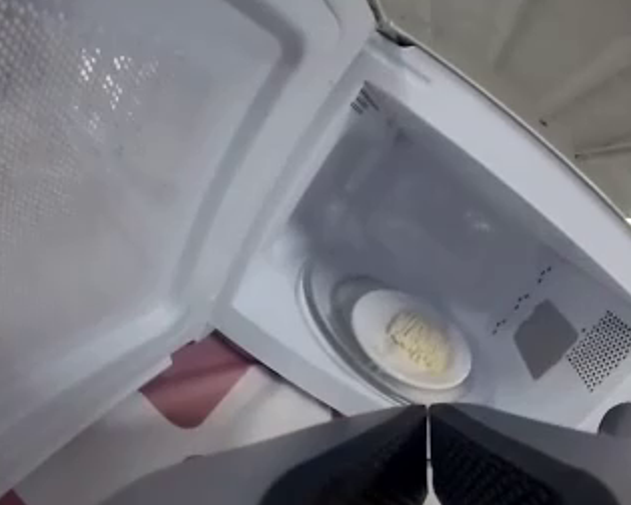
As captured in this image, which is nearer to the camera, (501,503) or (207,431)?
(501,503)

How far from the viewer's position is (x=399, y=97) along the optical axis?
15.0 centimetres

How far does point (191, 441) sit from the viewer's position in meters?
0.174

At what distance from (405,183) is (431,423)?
0.343 metres

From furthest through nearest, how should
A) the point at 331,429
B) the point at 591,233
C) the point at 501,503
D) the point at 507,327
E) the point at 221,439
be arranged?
the point at 507,327 > the point at 221,439 > the point at 591,233 > the point at 331,429 > the point at 501,503

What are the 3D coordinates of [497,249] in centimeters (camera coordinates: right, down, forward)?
(24.7, -0.5, 36.3)

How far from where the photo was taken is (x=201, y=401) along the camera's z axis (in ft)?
0.656

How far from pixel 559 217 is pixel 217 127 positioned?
177mm

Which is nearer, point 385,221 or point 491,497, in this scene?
point 491,497

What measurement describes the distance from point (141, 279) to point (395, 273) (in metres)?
0.333

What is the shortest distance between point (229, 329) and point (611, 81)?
11.552 feet

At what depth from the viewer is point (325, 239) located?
38.4 cm

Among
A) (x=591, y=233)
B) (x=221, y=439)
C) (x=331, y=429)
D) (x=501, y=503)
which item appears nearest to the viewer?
(x=501, y=503)

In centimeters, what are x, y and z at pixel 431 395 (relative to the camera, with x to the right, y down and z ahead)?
(9.4, 12.5, 23.0)

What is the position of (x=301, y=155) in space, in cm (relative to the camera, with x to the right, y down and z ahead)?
(-0.9, -5.6, 17.5)

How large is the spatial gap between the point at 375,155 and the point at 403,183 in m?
0.054

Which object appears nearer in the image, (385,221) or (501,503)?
(501,503)

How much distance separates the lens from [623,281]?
122 mm

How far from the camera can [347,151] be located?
0.316 m

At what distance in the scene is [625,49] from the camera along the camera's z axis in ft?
4.296

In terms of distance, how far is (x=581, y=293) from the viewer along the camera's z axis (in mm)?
237

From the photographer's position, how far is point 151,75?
0.081 meters

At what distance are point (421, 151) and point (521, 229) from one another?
175 mm
